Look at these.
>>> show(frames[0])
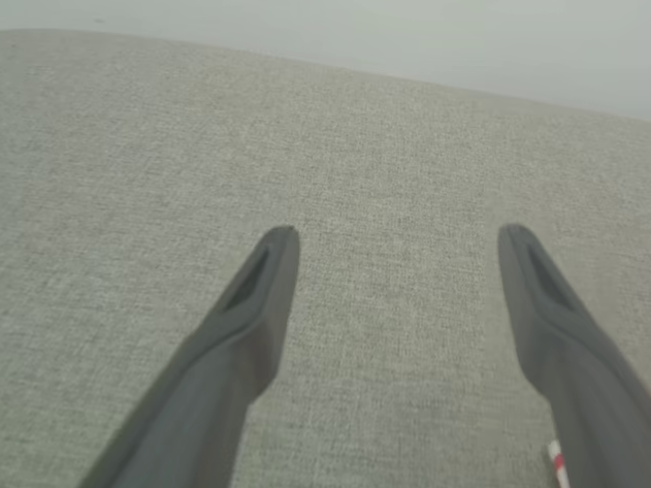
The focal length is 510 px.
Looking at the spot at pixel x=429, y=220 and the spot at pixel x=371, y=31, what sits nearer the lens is the spot at pixel x=429, y=220.
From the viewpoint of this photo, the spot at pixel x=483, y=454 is 155 mm away.
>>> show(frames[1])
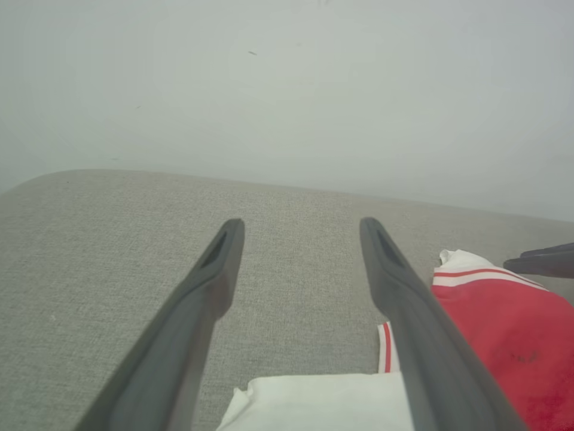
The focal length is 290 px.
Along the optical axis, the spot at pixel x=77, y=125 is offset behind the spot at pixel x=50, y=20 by 92 mm.
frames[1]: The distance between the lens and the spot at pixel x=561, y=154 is 537 mm.
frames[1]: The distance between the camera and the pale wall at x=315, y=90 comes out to 508 mm.
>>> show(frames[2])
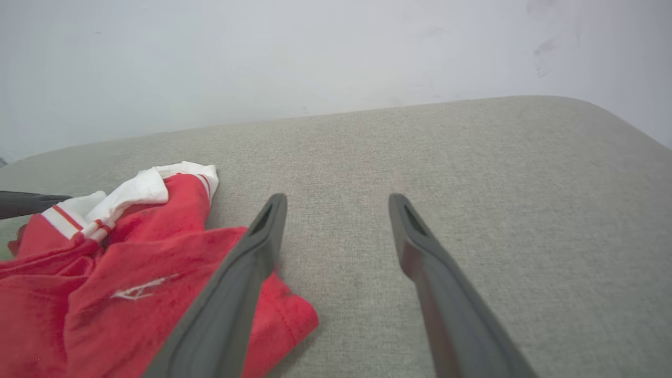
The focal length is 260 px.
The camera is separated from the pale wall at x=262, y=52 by 491 mm.
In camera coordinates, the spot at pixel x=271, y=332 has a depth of 127 mm.
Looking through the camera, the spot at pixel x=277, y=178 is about 265 mm away.
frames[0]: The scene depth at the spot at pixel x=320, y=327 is 187 mm.
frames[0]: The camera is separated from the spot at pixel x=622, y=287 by 204 mm.
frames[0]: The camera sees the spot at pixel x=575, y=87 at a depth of 498 mm.
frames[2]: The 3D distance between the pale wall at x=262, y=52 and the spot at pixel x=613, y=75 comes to 692 mm.
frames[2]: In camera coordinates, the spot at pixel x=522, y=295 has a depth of 152 mm.
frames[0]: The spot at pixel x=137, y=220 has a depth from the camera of 225 mm.
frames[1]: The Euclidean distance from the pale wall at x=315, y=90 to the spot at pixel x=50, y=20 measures 449 mm.
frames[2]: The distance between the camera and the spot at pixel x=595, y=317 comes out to 137 mm.
